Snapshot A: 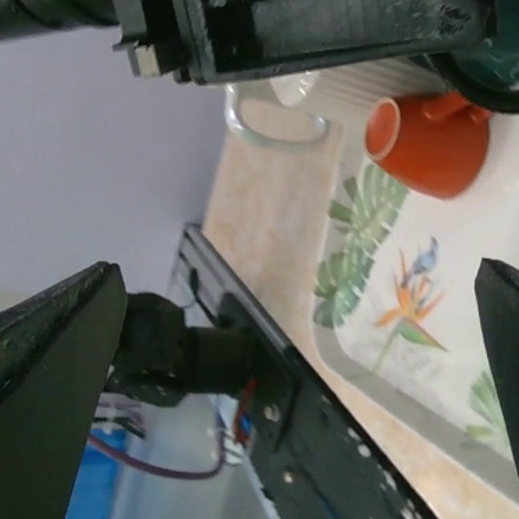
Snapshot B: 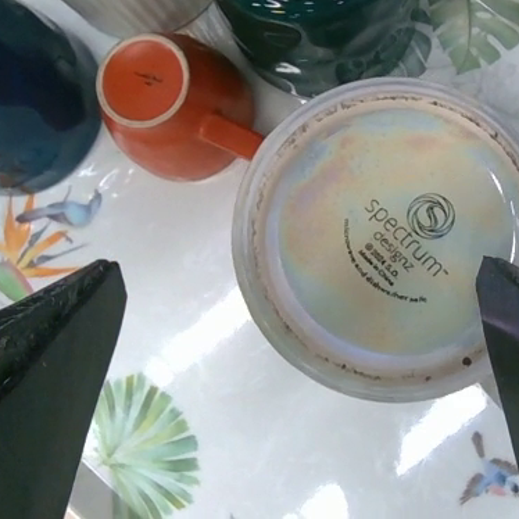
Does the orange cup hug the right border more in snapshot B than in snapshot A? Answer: no
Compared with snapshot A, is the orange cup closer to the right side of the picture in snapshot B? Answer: no
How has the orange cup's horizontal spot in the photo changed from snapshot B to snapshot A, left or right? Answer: right
